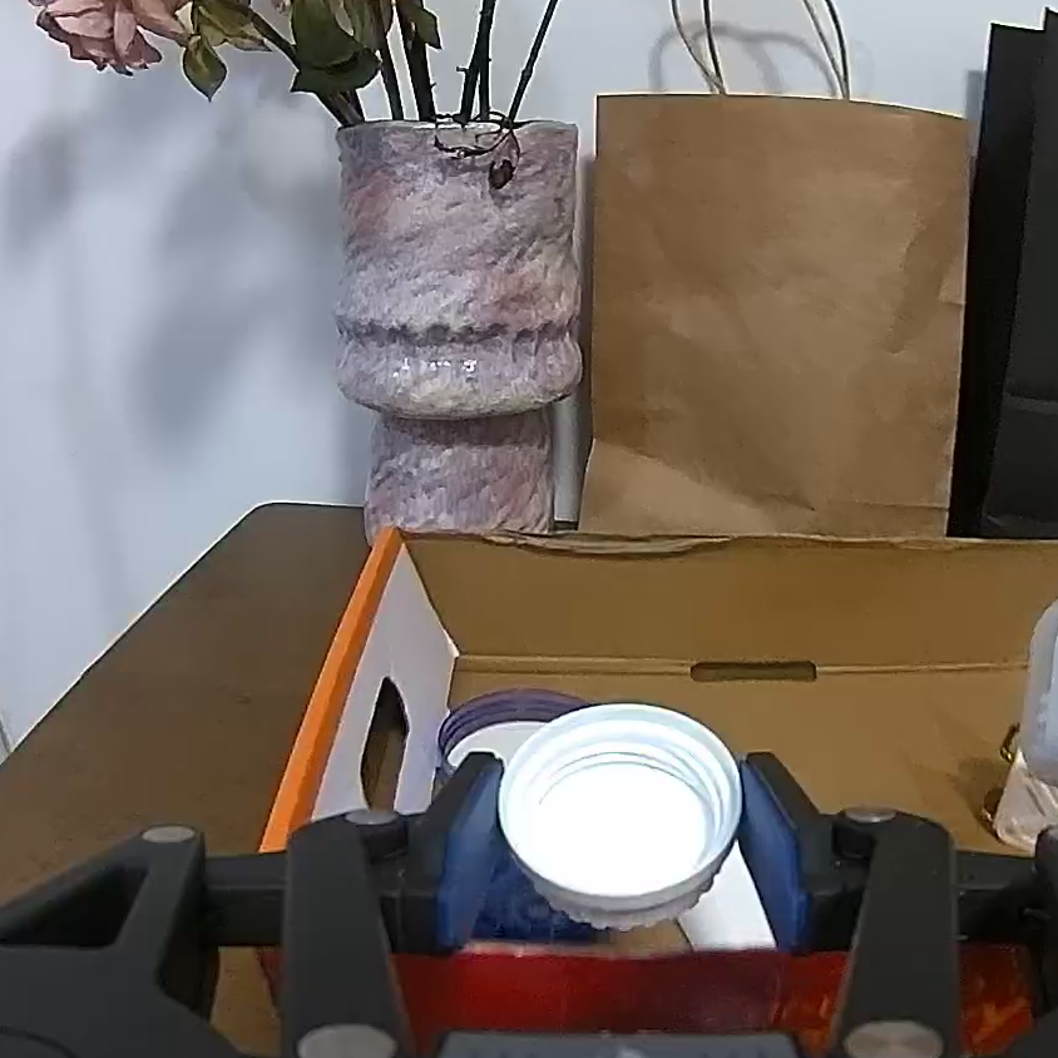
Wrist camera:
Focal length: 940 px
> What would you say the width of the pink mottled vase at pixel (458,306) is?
11.8 cm, roughly.
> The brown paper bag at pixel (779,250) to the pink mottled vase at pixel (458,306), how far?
Estimated: 17.0 cm.
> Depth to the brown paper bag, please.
About 47.0 cm from the camera.
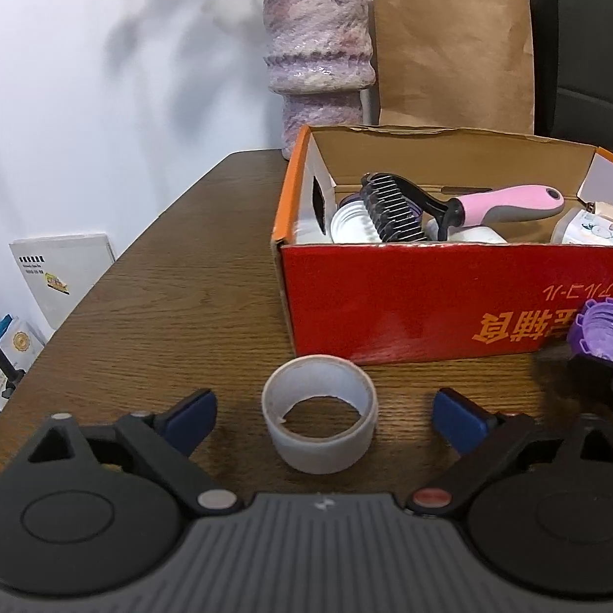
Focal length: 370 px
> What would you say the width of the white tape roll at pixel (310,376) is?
4.3 cm, roughly.
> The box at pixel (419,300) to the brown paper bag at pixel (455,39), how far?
Estimated: 38.9 cm.
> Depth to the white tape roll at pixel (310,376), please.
About 15.7 cm from the camera.
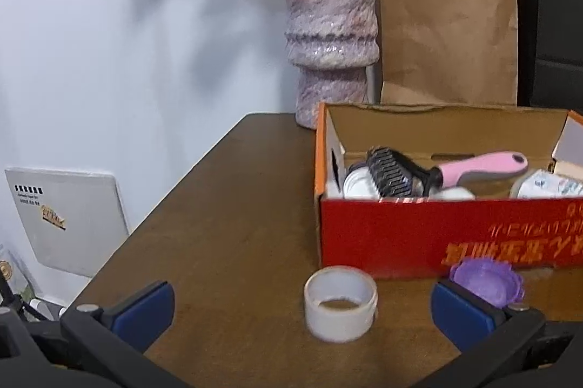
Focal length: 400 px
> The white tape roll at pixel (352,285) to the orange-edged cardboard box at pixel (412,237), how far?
Estimated: 5.2 cm.
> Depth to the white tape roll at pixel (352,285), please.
About 26.0 cm from the camera.
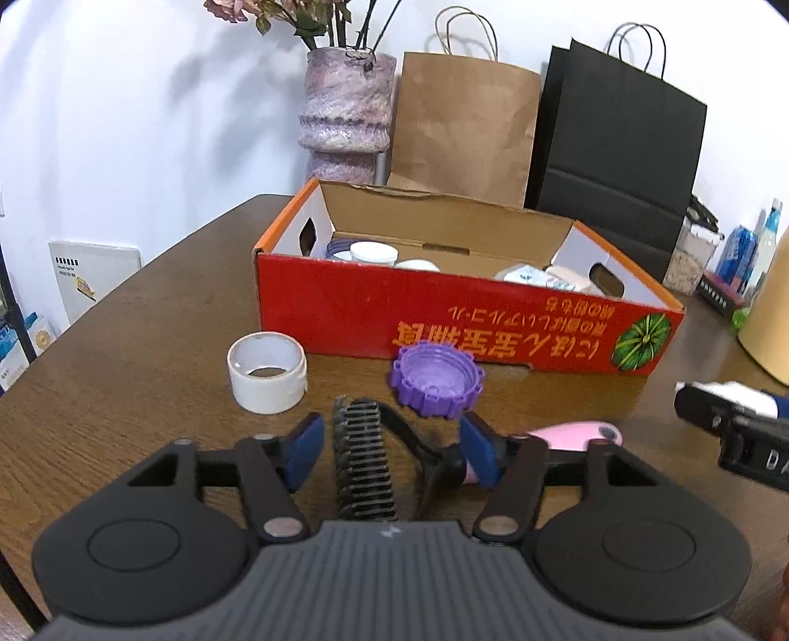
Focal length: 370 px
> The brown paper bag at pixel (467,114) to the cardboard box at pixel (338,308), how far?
Estimated: 39.5 cm.
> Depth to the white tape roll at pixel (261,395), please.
About 18.5 cm from the camera.
